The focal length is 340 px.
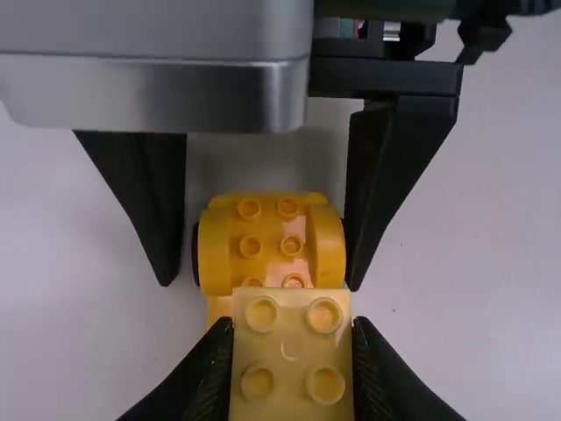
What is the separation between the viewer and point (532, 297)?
0.16 m

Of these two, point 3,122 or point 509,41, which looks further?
point 509,41

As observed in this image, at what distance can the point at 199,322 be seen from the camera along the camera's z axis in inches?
5.74

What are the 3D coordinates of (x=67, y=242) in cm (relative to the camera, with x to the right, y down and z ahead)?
(-9.8, 1.3, 15.1)

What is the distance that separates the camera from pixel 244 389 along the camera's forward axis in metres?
0.08

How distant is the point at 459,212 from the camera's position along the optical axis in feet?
0.57

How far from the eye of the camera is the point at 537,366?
15.4 centimetres

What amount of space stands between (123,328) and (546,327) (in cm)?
19.2

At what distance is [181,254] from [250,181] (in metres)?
0.05

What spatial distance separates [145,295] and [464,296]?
5.72 inches

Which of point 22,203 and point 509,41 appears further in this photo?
point 509,41

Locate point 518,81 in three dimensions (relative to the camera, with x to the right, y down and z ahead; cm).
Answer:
(14.0, -8.1, 20.6)

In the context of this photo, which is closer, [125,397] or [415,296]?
[125,397]

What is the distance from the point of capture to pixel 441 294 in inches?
6.30

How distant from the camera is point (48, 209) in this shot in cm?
15.4

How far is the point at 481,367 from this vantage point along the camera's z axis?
0.15m

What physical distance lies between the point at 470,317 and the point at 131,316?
0.15 metres
